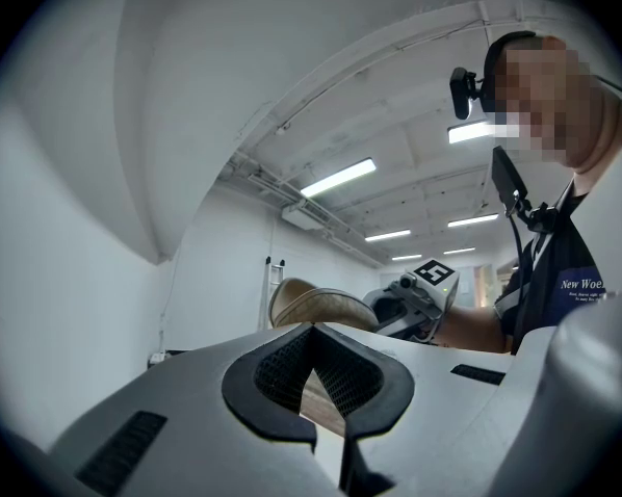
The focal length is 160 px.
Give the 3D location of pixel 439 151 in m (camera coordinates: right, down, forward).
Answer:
(2.316, -1.754, 2.091)

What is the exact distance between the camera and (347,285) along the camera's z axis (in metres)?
5.743

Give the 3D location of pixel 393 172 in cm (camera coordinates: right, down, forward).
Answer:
(170.1, -157.5, 283.6)

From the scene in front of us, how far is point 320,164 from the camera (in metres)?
2.875

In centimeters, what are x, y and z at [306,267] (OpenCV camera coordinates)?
(-13.2, 55.1, 446.4)

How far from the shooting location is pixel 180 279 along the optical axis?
7.404 ft

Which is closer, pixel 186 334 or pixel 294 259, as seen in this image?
pixel 186 334

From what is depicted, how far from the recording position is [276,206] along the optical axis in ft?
12.801

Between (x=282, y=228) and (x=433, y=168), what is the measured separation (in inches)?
148.30

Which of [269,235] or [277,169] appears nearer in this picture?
[277,169]

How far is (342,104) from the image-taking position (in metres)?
1.656

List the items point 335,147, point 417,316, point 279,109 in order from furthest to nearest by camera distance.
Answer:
point 335,147 → point 279,109 → point 417,316

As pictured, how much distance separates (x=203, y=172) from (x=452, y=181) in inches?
176.93

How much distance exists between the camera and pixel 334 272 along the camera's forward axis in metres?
5.296

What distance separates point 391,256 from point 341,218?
373.4cm

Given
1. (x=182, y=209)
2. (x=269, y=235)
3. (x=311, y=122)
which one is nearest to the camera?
(x=182, y=209)

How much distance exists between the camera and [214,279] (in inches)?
106.91

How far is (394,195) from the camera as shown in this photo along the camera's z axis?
357.4 cm

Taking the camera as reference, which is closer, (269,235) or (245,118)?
(245,118)

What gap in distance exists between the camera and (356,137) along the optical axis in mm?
2174

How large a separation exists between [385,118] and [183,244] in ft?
12.713

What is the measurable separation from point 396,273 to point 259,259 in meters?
6.223

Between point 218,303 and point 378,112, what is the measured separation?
4.130 m
